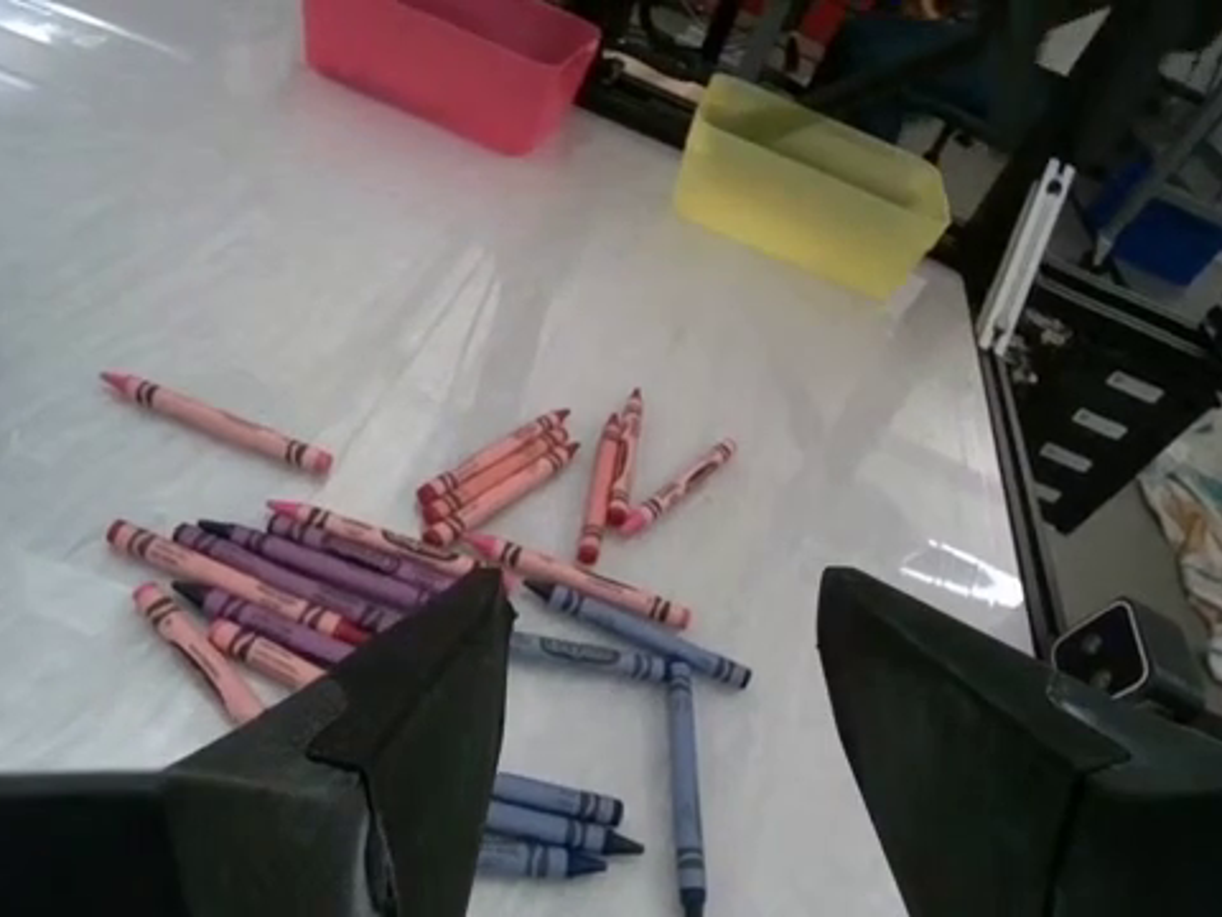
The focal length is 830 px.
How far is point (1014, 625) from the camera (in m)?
0.383
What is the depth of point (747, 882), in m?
0.256
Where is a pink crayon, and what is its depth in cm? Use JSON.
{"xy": [159, 398], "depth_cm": 31.4}
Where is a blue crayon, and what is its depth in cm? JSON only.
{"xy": [561, 597], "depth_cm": 30.7}
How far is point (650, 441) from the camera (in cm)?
40.3
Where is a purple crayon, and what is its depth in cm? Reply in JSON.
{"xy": [301, 638], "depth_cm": 26.0}
